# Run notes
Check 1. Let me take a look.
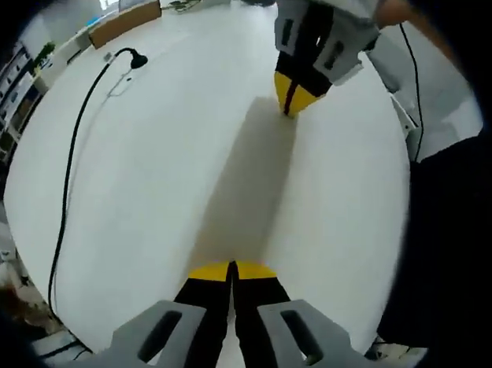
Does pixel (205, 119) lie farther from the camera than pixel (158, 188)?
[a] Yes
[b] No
a
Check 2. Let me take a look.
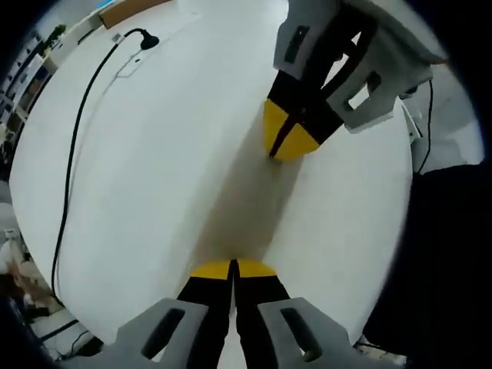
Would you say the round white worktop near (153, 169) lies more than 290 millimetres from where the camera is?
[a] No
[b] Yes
a
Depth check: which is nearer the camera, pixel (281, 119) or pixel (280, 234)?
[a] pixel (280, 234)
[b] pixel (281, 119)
b
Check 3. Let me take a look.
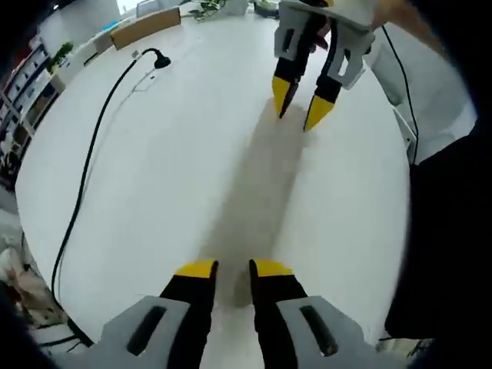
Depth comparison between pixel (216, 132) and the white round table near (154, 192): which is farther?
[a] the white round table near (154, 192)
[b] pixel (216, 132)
b
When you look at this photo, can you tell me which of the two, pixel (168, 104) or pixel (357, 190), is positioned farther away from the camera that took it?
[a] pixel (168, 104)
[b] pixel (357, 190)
a
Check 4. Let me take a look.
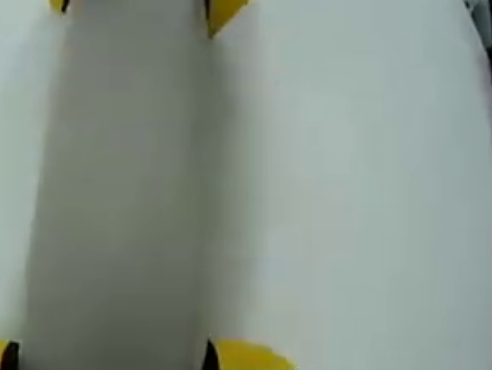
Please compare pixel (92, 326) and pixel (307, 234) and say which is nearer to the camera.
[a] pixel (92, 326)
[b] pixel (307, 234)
a
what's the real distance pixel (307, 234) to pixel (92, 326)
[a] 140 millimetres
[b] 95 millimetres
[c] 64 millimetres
b
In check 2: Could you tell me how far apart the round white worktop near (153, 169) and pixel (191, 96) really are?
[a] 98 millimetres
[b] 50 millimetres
a
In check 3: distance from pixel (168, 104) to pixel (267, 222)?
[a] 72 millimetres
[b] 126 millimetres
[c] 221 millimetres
c
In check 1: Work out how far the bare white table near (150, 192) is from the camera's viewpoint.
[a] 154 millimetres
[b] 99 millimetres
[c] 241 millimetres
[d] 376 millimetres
a
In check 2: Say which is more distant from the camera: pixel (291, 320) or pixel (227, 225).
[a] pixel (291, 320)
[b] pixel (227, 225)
b
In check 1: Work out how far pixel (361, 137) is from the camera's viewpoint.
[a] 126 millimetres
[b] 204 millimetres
b
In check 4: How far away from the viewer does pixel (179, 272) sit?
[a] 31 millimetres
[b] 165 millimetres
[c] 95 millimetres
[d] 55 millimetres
c
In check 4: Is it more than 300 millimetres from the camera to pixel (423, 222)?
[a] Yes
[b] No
b
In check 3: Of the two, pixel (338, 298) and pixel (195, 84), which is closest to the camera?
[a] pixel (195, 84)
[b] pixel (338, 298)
b
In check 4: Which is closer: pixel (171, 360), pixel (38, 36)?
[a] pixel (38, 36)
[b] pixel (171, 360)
b
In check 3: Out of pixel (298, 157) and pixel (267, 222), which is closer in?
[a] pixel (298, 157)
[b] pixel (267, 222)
b
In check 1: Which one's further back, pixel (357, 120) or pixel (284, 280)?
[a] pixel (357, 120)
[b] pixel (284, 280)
a
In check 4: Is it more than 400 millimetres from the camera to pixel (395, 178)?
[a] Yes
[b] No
b
